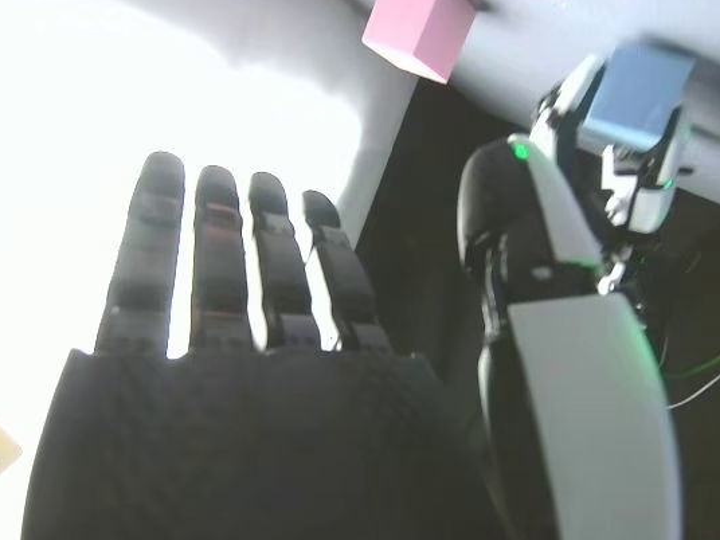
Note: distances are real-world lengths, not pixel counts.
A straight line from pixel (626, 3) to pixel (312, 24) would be 38 cm long.
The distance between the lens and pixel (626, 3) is 26 cm.
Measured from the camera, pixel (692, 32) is 25 cm away.
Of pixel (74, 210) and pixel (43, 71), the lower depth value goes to pixel (43, 71).
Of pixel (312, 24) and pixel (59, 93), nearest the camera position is pixel (59, 93).
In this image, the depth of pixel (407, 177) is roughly 91 cm.
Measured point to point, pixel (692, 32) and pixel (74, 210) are 50 cm apart.
